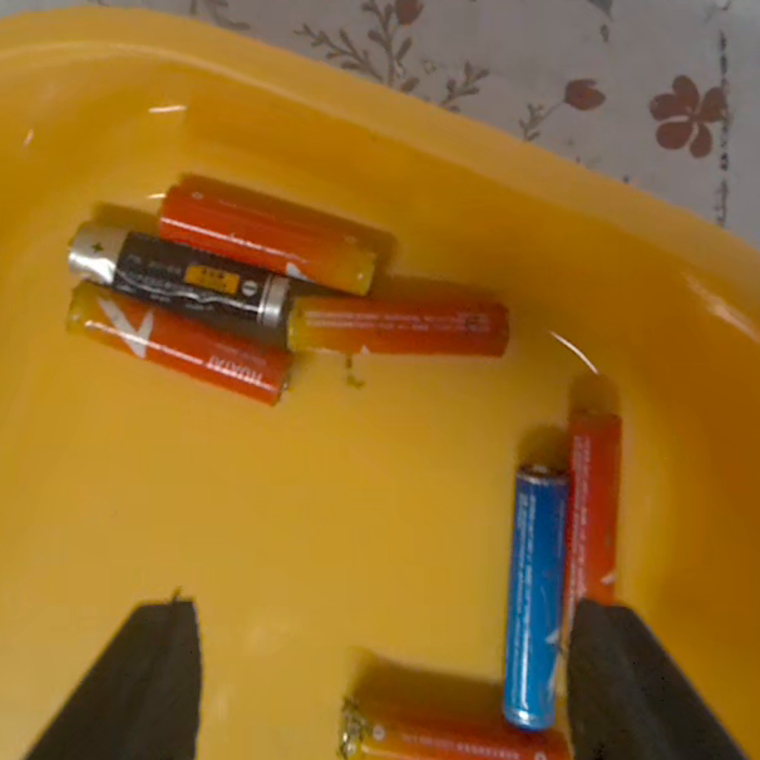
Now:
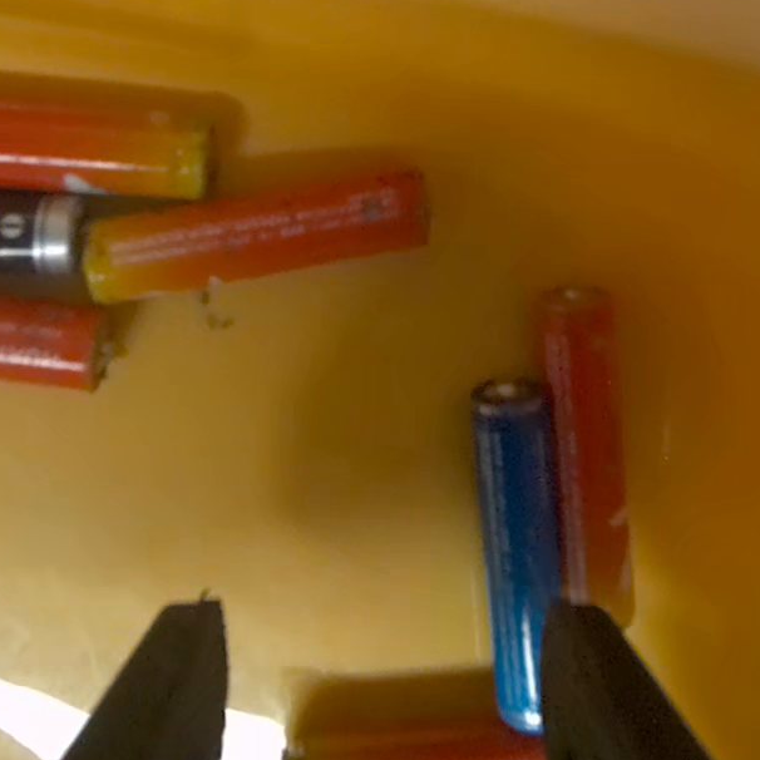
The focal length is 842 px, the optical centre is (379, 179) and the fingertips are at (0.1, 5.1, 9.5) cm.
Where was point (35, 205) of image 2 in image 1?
[265, 278]
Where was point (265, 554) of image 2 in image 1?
[357, 551]
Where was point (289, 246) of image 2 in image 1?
[415, 337]
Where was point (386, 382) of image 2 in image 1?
[460, 446]
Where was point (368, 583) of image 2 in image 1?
[424, 588]
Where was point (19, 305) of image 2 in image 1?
[237, 340]
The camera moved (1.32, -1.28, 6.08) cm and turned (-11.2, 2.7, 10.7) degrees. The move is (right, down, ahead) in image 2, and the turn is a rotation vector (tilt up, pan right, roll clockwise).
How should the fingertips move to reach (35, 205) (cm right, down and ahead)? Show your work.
Match in image 1: (265, 278)
Lens distortion: small
With the camera's turn undone = (265, 278) rotated by (11.2, -2.7, -10.7) degrees = (230, 137)
Disparity in x = 230 - 35 = 195 px
Pixels from centre = 230 - 379 = -149 px
Depth = (focal length · move right - pixels from centre · move ahead) / disparity = (842 · 1.32 - (-149) · 6.08) / 195 = (1111.44 - (-905.92)) / 195 = 2017.36 / 195 = 10.3 cm
Right of the camera = (x - centre x) · depth / focal length = (35 - 379) · 10.3 / 842 = -4.2 cm
Down from the camera = (y - centre y) · depth / focal length = (205 - 179) · 10.3 / 842 = 0.3 cm
Offset = (right, down, depth) - fingertips = (-4.2, 0.3, 10.3) - (0.1, 5.1, 9.5) = (-4.3, -4.8, 0.8) cm
If I closed now, would that point be between the fingertips? no
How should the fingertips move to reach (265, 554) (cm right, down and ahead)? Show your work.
Match in image 1: (357, 551)
Lens distortion: small
With the camera's turn undone = (357, 551) rotated by (11.2, -2.7, -10.7) degrees = (370, 370)
Disparity in y = 370 - 554 = -184 px
Pixels from centre = 370 - 179 = 191 px
Depth = (focal length · move down - pixels from centre · move ahead) / disparity = (842 · (-1.28) - 191 · 6.08) / (-184) = (-1077.76 - 1161.28) / (-184) = -2239.04 / (-184) = 12.2 cm
Right of the camera ≈ -1.7 cm
Down from the camera ≈ 5.1 cm
Offset = (right, down, depth) - fingertips = (-1.7, 5.1, 12.2) - (0.1, 5.1, 9.5) = (-1.8, 0.0, 2.7) cm
If I closed now, would that point be between the fingertips? no
